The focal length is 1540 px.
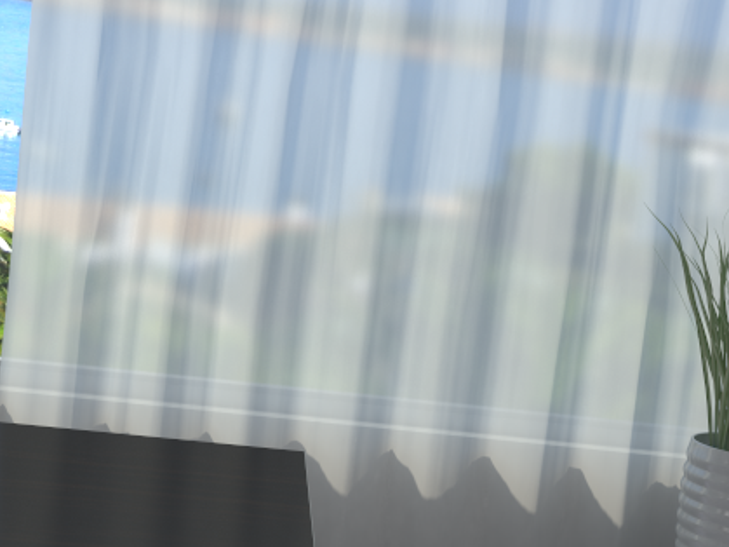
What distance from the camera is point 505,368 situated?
4.63 metres

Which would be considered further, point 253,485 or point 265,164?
point 265,164

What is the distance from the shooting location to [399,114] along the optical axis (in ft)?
14.7

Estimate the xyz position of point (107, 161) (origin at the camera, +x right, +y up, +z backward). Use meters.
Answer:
(-0.73, 0.32, -4.46)

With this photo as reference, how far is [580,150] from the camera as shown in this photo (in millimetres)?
4515

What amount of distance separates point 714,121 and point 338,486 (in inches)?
61.6

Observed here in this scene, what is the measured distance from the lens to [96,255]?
4.47 metres

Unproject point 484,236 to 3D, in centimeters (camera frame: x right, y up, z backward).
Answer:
(35, 11, -453)

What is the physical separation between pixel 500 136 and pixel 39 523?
288 centimetres

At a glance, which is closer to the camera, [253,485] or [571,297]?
[253,485]

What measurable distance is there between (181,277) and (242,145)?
16.6 inches

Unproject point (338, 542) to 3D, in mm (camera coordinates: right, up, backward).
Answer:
(-76, -798, -4567)

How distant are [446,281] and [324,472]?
0.67m

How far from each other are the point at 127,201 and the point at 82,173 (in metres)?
0.16

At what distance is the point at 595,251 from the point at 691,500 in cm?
86

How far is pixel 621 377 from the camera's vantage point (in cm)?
460

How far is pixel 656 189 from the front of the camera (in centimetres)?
453

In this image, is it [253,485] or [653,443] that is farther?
[653,443]

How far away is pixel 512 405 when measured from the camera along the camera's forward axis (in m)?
4.61

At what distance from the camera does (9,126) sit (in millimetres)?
4649

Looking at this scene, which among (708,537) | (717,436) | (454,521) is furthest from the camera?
(454,521)

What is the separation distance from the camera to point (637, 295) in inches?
180

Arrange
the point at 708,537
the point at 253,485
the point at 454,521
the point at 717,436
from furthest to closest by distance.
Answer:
1. the point at 454,521
2. the point at 717,436
3. the point at 708,537
4. the point at 253,485
